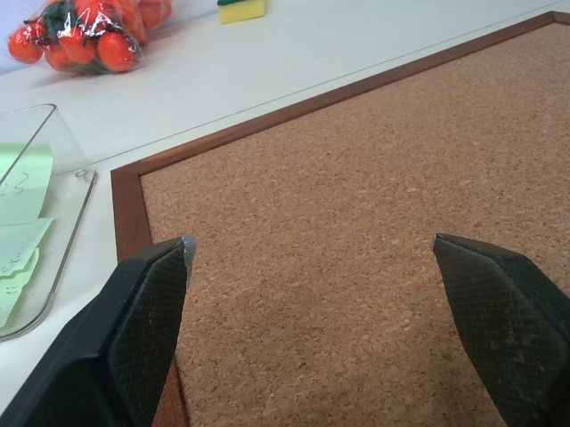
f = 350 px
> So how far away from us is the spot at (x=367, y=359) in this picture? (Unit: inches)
About 5 inches.
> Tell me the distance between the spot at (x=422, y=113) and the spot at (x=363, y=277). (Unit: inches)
That's roughly 5 inches.
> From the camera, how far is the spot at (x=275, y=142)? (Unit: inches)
Its depth is about 9 inches.
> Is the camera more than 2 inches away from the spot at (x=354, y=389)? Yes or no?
yes
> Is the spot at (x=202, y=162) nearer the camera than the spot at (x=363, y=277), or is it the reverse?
Looks like the spot at (x=363, y=277).
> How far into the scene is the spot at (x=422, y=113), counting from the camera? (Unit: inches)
I'd say 9 inches.
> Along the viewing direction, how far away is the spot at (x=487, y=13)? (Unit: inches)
Somewhere near 15 inches.
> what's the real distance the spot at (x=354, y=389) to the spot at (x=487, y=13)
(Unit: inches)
About 17 inches, straight-line.
